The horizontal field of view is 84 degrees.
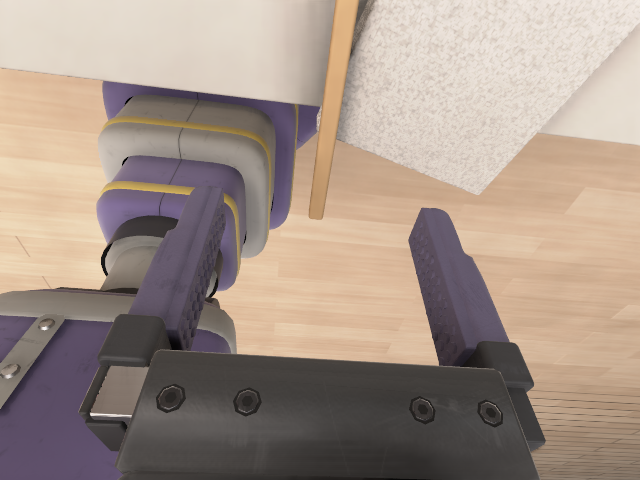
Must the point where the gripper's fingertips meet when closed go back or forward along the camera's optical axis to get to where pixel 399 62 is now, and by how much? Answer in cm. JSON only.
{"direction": "forward", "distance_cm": 5.1}

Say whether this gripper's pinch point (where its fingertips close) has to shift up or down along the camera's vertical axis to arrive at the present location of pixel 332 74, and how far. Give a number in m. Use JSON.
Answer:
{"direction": "up", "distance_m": 0.073}

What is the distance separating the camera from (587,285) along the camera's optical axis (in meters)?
1.56

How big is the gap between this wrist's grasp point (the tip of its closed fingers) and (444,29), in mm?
116

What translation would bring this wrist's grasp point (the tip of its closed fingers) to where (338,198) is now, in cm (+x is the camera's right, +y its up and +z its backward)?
(6.3, 13.4, -109.8)

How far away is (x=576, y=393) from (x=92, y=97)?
3.06 meters

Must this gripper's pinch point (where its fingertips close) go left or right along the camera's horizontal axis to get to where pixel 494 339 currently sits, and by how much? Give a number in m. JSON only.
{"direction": "right", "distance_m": 0.043}

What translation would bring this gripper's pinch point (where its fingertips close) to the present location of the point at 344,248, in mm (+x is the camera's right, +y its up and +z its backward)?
(96, -42, -1272)

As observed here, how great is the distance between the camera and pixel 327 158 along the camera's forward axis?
21.0 centimetres

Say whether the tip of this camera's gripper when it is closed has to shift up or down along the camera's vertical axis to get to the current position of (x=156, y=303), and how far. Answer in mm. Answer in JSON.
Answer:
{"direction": "down", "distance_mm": 24}

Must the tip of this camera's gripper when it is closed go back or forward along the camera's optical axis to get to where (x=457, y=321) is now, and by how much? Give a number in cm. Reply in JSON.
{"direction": "back", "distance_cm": 3.6}

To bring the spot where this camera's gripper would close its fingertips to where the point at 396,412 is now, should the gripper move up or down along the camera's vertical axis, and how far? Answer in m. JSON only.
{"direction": "down", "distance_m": 0.040}

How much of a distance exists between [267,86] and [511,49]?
5.12 inches

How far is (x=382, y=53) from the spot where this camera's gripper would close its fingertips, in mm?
102

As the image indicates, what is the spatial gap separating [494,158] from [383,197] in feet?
3.33

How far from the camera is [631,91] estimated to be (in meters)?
0.21

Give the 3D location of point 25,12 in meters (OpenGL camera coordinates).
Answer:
(-0.151, 0.117, -0.184)

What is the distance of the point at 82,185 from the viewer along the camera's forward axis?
3.909ft

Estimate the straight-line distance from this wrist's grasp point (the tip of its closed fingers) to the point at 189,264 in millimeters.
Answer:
52

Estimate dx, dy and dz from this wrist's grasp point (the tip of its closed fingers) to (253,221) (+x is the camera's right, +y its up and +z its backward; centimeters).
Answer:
(-9.1, 1.6, -35.5)
